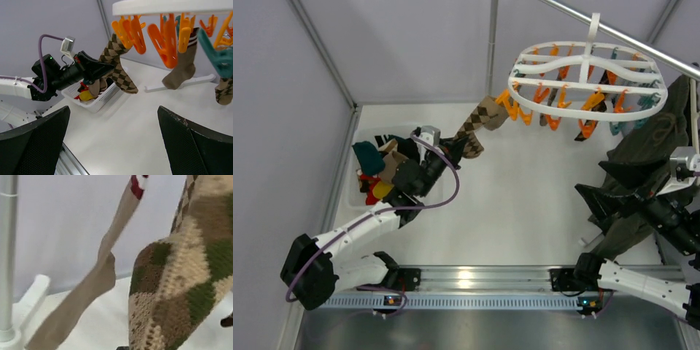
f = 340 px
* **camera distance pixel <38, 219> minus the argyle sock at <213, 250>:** 53.8 centimetres.
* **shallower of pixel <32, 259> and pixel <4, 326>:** Pixel <4, 326>.
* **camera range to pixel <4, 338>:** 51.8 centimetres.
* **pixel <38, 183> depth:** 59.5 centimetres.
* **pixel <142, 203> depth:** 75.7 centimetres.
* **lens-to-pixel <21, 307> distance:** 60.8 centimetres.
